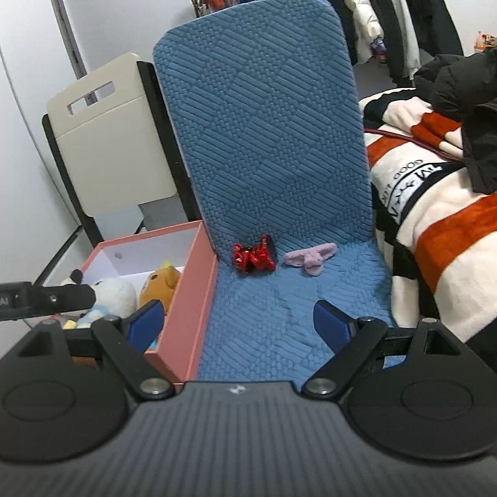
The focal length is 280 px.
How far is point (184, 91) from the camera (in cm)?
47.2
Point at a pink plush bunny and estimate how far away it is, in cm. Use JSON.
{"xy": [311, 257], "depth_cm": 53.5}
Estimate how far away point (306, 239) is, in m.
0.570
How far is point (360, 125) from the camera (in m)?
0.445
